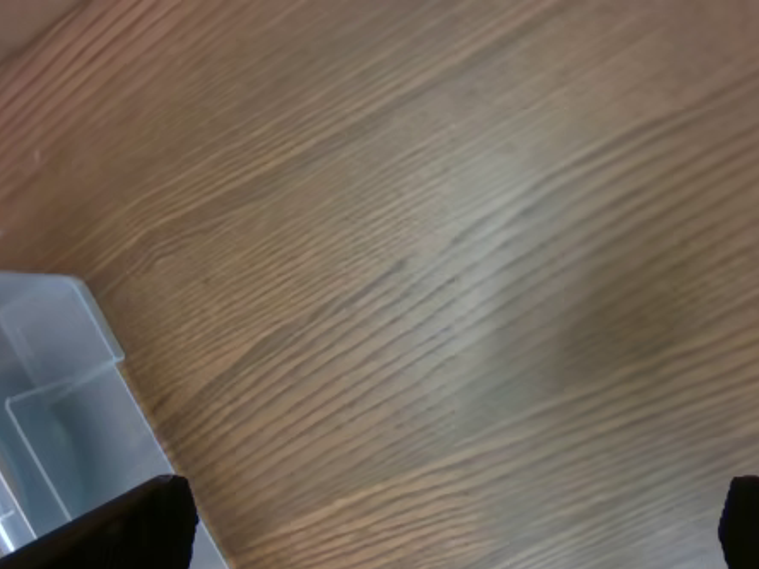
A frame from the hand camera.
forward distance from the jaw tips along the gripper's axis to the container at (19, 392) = 22 cm
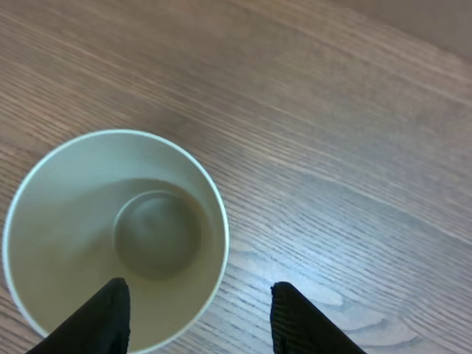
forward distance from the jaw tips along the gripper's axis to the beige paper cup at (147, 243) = 16 cm
